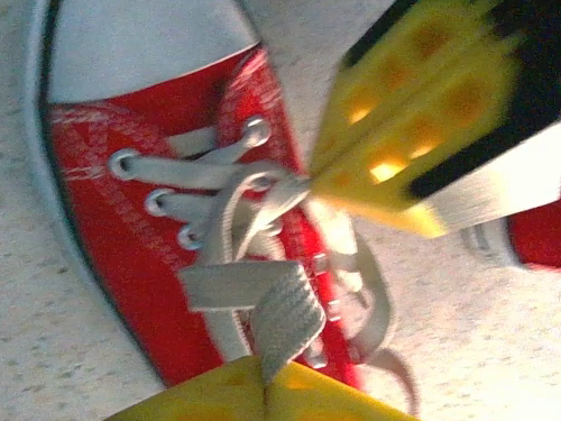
Could you work out the distance between pixel (51, 27) and pixel (463, 289)?
(A) 1809 millimeters (B) 474 millimeters (C) 242 millimeters (D) 925 millimeters
(C)
Say the depth of pixel (120, 371).
(A) 92 millimeters (B) 308 millimeters (C) 564 millimeters (D) 168 millimeters
(D)
Can you tell how far pixel (417, 335) is from the camera?
(A) 137 millimeters (B) 245 millimeters
(B)
What is the depth value of pixel (469, 357)?
(A) 516 millimeters (B) 266 millimeters
(B)
From this vantage point, how far off is pixel (47, 316)?
(A) 276 millimeters (B) 491 millimeters (C) 155 millimeters
(C)
Estimate depth: pixel (291, 345).
(A) 80 millimeters (B) 159 millimeters (C) 113 millimeters
(A)
